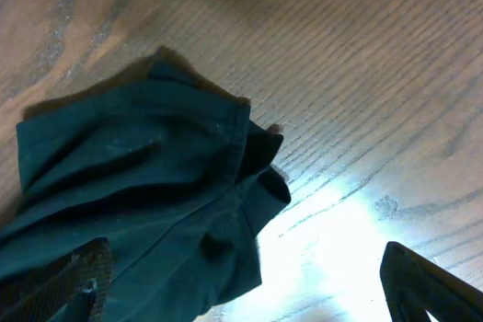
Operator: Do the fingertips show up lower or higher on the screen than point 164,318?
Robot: Higher
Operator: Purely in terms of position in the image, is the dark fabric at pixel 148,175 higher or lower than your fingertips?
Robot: Higher
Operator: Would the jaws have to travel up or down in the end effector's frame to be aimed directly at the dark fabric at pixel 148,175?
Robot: Down
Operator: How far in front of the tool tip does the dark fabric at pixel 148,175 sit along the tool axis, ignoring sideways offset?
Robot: 9.9 cm
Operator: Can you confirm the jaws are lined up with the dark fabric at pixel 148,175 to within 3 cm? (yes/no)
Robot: No
